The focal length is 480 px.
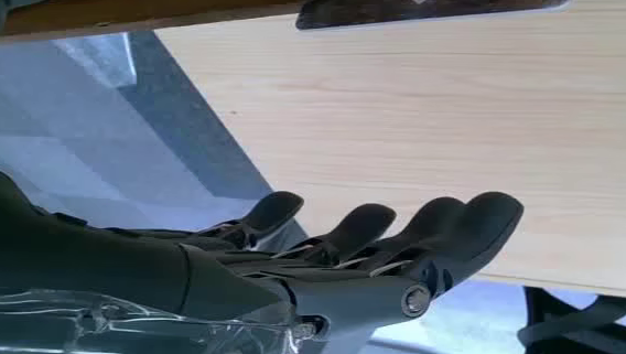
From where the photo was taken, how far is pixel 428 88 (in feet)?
0.974

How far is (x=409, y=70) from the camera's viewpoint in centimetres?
28.9

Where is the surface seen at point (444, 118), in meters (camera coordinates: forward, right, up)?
(0.312, 0.089, 0.039)

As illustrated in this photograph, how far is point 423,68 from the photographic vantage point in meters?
0.286

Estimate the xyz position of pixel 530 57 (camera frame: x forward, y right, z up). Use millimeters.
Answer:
(260, 125, 68)

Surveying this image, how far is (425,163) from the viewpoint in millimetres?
350

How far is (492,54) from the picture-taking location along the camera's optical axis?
0.265 meters

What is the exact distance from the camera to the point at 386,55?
285 millimetres

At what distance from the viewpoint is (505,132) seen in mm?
309

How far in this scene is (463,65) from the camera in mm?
277

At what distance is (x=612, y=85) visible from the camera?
0.260 metres
